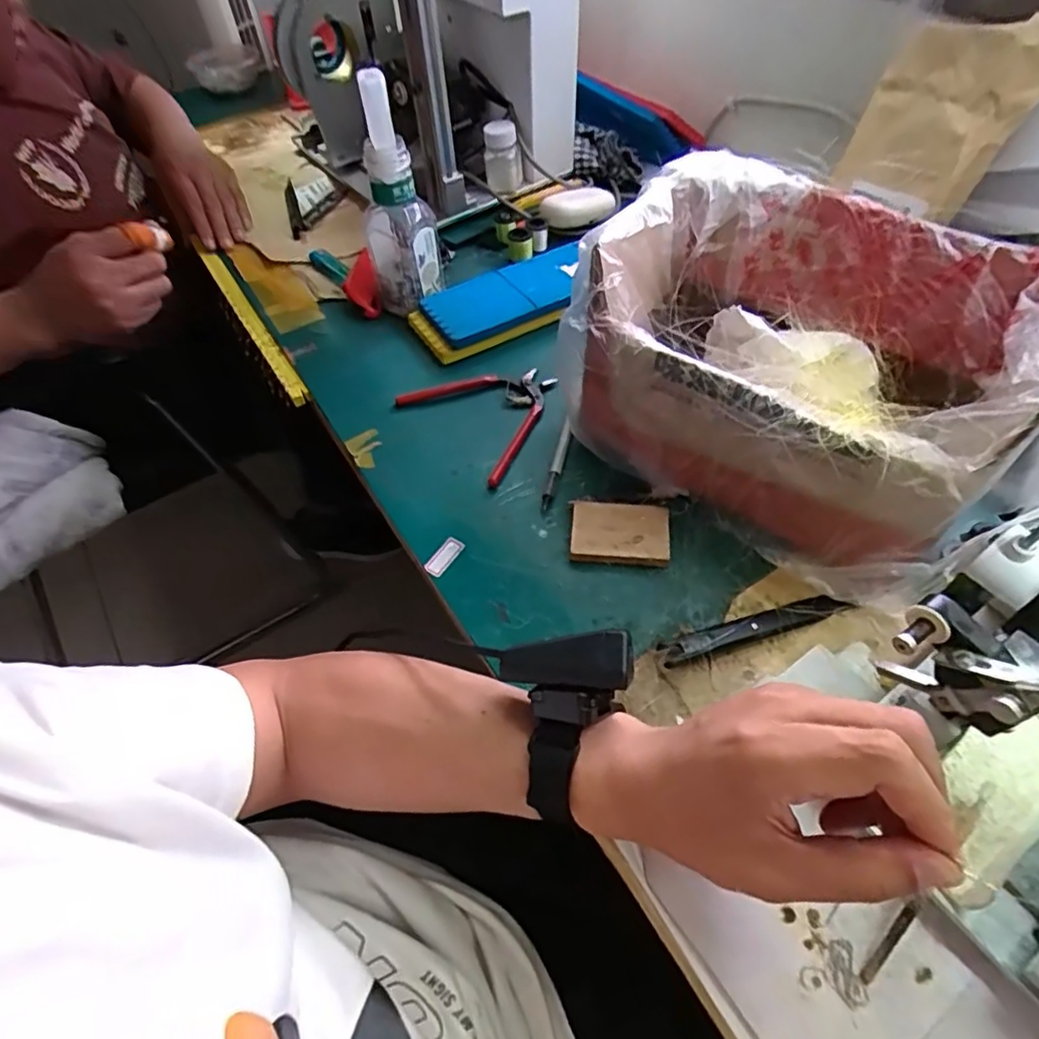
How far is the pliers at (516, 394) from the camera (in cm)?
55.1
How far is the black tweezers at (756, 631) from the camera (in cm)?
41.6
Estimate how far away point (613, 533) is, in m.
0.457
